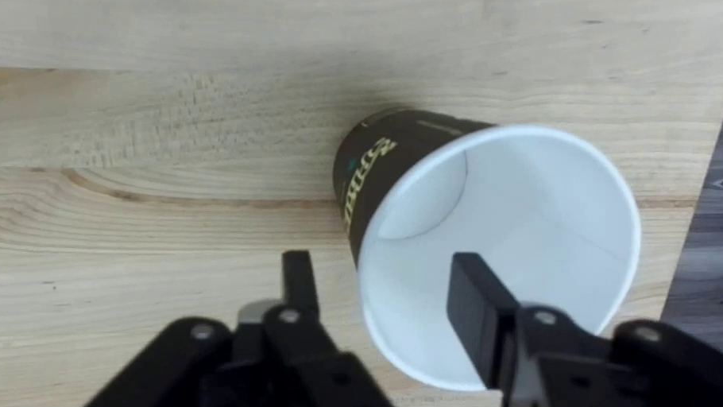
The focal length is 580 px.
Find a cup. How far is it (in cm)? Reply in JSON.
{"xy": [509, 193], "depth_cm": 24.3}
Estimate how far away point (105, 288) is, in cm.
28.1
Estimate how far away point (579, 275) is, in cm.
20.2
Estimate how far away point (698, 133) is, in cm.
28.9
